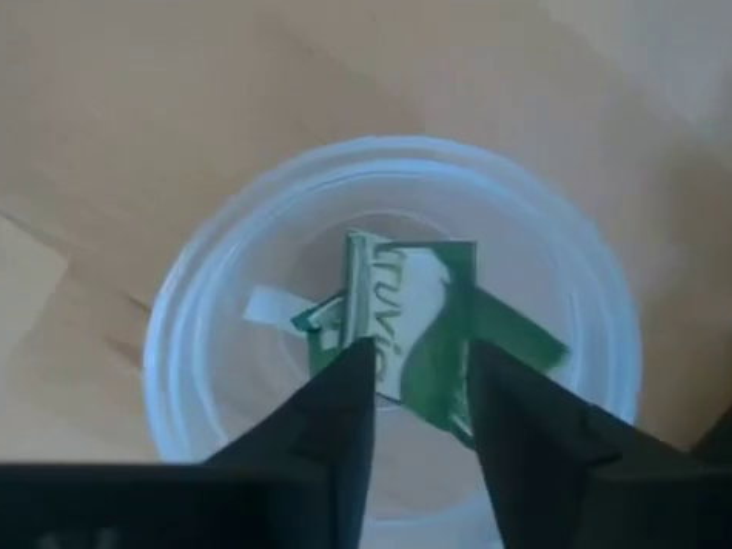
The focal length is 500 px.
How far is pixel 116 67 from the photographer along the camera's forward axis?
0.140 m

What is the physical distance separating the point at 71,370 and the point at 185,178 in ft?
0.241

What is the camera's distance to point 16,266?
15.2cm

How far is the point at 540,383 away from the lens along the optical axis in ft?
0.253

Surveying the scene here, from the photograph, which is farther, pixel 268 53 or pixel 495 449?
pixel 268 53

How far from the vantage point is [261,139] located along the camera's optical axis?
145 millimetres

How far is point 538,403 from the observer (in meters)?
0.071

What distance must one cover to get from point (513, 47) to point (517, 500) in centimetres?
11.9

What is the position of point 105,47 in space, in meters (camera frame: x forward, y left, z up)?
(0.138, 0.072, 0.063)

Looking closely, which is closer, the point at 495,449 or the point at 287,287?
the point at 495,449

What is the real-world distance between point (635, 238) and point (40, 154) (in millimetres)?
179

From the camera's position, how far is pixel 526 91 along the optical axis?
0.143 meters

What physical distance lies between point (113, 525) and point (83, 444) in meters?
0.156

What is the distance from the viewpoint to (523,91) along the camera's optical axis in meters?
0.143

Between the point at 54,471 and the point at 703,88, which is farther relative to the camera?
the point at 703,88

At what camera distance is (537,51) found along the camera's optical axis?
0.462 feet

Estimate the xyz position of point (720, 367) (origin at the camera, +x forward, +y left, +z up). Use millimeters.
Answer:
(165, -119, -31)
